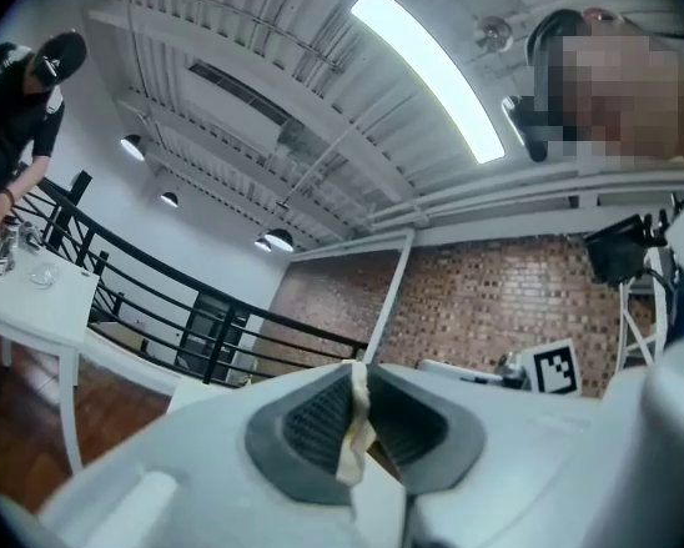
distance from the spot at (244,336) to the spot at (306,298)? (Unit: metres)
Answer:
2.81 m
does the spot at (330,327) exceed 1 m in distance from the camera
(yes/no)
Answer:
yes
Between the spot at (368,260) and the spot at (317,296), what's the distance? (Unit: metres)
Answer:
1.33 m
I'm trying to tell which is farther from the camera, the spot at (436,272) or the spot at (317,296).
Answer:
the spot at (317,296)
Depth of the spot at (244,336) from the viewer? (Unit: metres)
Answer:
5.15 m
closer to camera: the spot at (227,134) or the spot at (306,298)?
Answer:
the spot at (227,134)
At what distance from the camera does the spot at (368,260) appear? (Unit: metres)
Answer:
2.89 m
